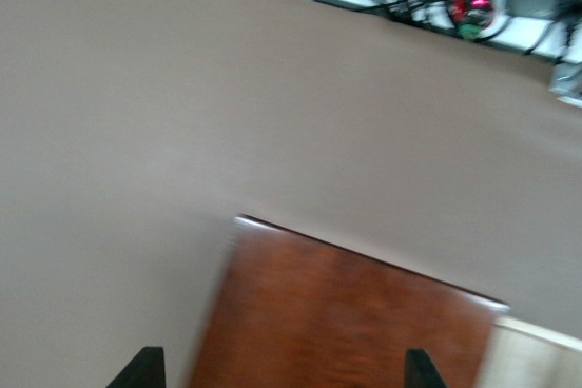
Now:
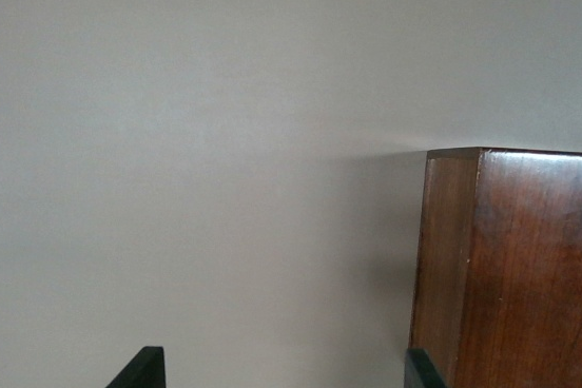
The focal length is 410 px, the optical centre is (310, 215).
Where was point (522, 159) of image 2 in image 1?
[277, 235]
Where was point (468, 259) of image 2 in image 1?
[204, 323]
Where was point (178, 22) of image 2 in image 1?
[104, 60]
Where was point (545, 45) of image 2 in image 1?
[417, 157]
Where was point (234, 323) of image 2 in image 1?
[58, 344]
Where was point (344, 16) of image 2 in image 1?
[240, 87]
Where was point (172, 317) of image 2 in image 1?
[5, 321]
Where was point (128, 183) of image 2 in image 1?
[14, 184]
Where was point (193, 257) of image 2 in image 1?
[44, 268]
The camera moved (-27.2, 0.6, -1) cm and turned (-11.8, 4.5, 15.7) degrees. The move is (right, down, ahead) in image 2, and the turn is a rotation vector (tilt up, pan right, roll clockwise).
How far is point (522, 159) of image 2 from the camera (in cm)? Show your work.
Same point in image 1: (277, 235)
Lens distortion: small
Without the rotation = (277, 235) rotated by (11.8, -4.5, -15.7) degrees = (239, 164)
Disparity in x = 239 - 522 = -283 px
Pixels from centre = 239 - 310 = -71 px
Depth = (focal length * move right - pixels from centre * move ahead) / disparity = (410 * (-27.2) - (-71) * (-1)) / (-283) = (-11152 - 71) / (-283) = -11223 / (-283) = 39.7 cm
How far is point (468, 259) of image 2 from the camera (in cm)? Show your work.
Same point in image 1: (204, 323)
Lens distortion: small
Without the rotation = (204, 323) rotated by (11.8, -4.5, -15.7) degrees = (196, 267)
Disparity in x = 196 - 468 = -272 px
Pixels from centre = 196 - 310 = -114 px
Depth = (focal length * move right - pixels from centre * move ahead) / disparity = (410 * (-27.2) - (-114) * (-1)) / (-272) = (-11152 - 114) / (-272) = -11266 / (-272) = 41.4 cm
